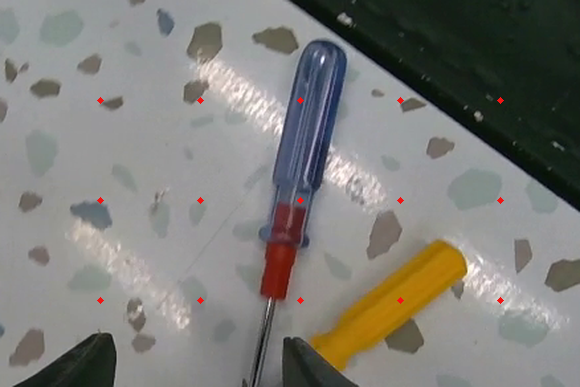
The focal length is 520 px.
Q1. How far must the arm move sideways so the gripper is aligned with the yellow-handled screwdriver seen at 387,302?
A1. Roughly 0.070 m to the right.

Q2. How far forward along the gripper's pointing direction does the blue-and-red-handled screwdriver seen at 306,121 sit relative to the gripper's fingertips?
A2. 0.097 m or so.

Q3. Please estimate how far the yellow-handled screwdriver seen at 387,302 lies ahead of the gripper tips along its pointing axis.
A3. Roughly 0.039 m.

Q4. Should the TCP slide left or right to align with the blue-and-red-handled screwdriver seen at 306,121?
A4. It's right for the blue-and-red-handled screwdriver seen at 306,121.

